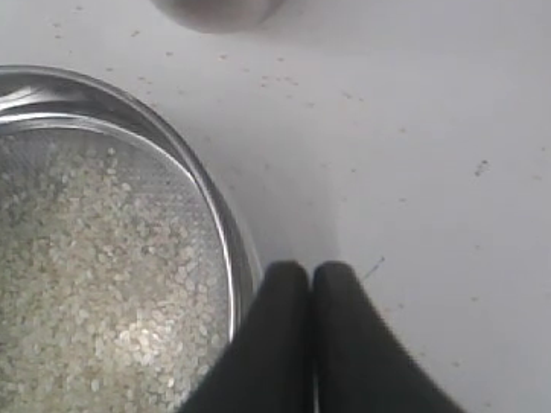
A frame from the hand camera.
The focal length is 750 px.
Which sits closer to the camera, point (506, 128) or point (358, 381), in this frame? point (358, 381)
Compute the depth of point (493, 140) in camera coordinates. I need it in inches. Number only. 12.0
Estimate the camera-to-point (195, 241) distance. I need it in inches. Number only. 12.4
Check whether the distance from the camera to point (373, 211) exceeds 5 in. Yes.
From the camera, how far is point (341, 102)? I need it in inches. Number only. 12.7
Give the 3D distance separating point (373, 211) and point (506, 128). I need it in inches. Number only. 2.5
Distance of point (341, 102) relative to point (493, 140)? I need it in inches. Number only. 2.6
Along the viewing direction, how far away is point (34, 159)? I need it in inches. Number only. 13.3
